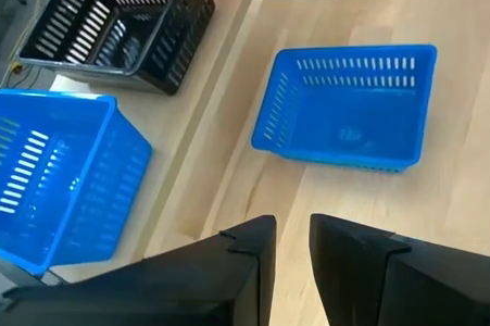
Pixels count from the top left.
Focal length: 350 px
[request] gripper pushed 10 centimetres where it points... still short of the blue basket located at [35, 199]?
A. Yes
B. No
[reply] A.
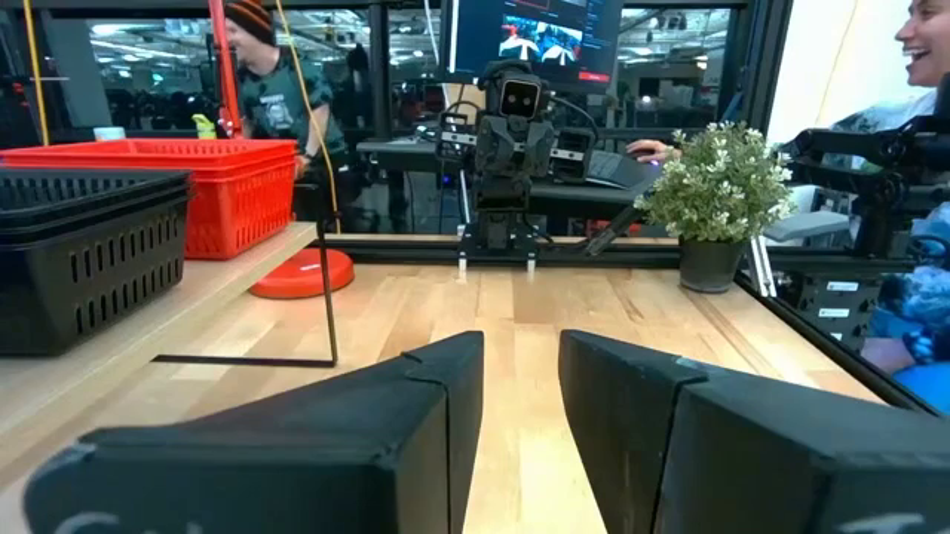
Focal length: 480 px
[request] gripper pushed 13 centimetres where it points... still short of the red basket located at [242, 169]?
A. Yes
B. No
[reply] A.
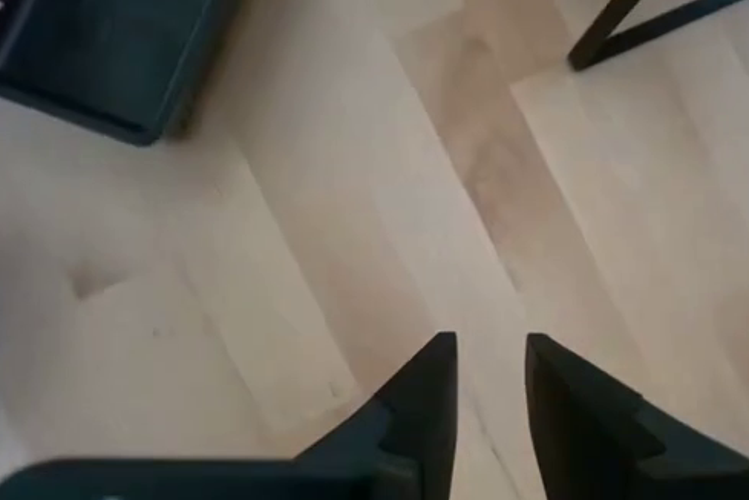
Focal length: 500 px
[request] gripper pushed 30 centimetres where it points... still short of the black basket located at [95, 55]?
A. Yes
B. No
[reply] B.
